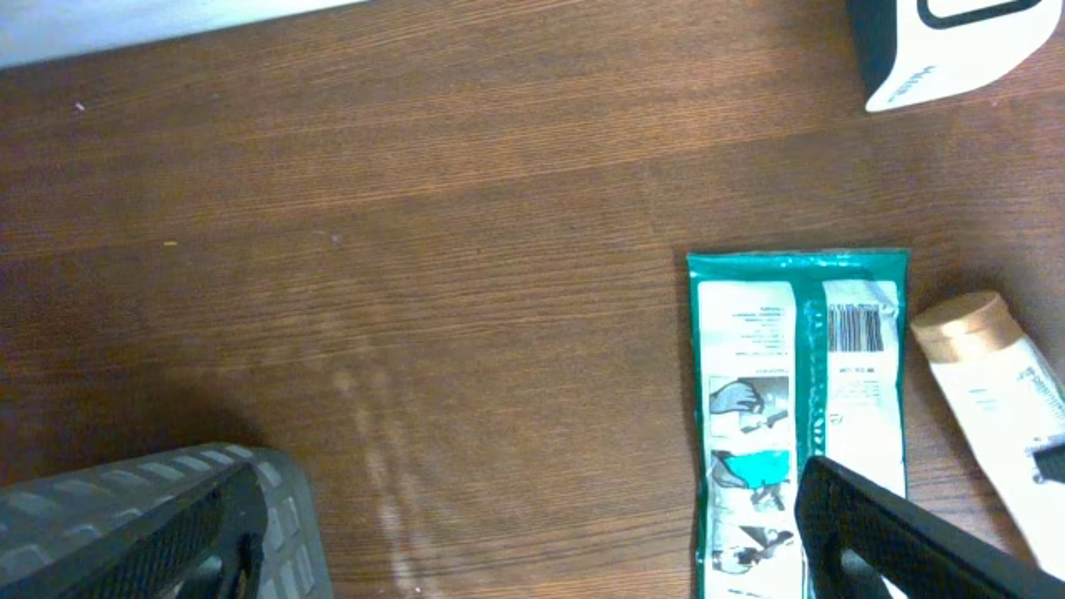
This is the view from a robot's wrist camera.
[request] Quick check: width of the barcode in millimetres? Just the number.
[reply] 33
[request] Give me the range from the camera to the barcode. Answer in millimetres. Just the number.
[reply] 347
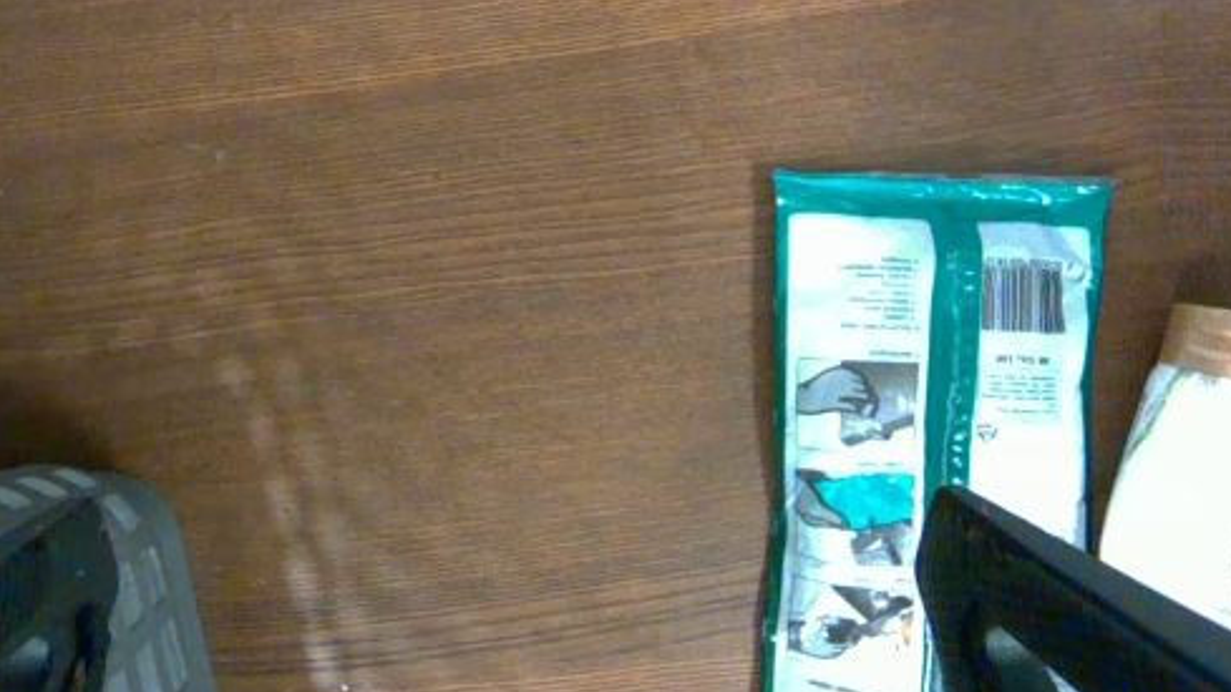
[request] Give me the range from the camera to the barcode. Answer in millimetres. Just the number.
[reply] 344
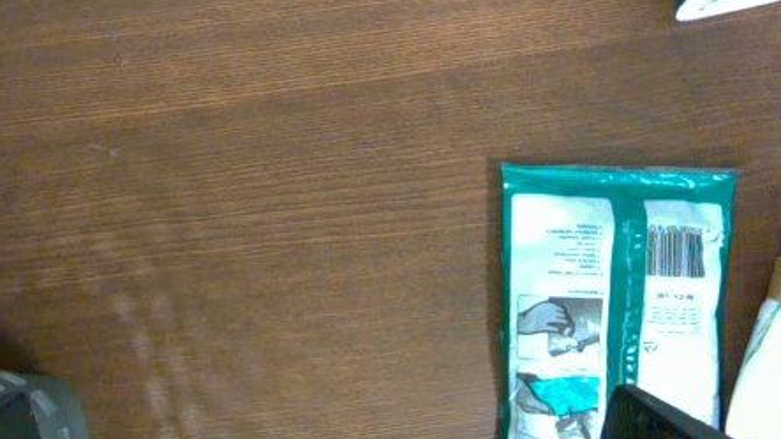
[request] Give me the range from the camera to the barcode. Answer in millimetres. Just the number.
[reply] 345
